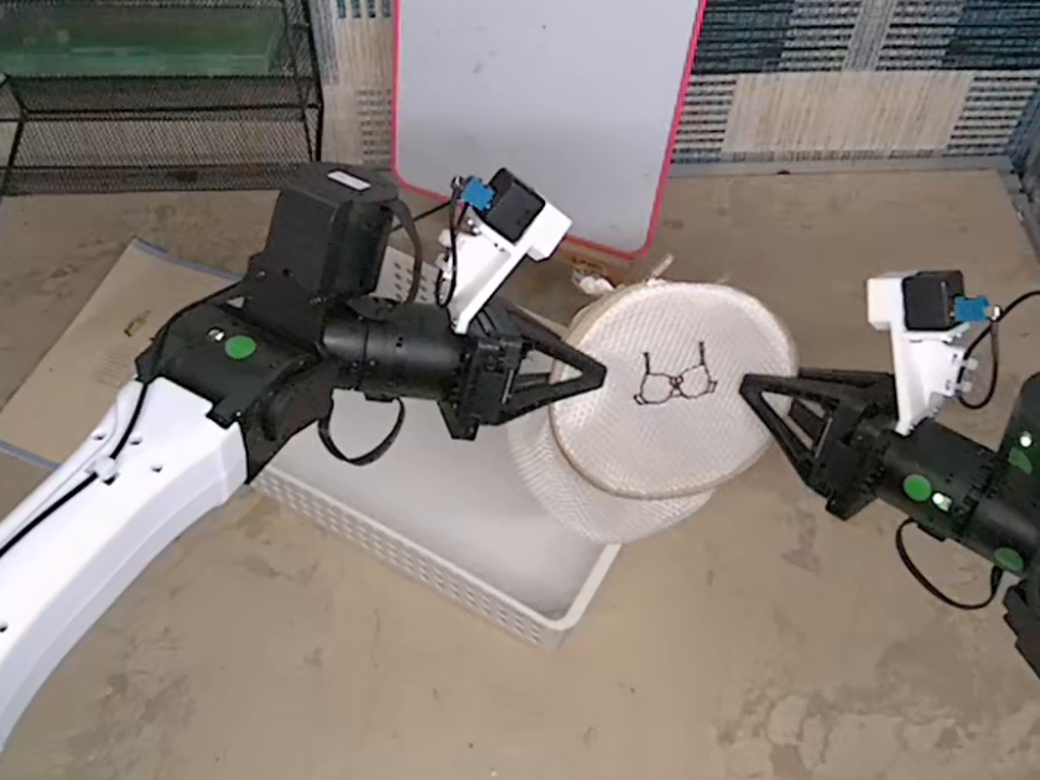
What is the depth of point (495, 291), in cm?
63.6
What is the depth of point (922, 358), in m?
0.642
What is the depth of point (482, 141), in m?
1.138
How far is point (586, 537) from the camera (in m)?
0.767
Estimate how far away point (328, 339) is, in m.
0.597
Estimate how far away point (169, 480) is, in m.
0.505
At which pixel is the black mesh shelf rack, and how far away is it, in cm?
(98, 37), 99.8 cm
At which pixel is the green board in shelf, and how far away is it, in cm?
(16, 41), 100.5 cm
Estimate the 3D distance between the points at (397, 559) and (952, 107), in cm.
78.2
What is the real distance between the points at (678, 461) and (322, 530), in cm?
36.4
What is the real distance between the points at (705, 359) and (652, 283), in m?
0.063
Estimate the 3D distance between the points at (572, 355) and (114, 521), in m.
0.292
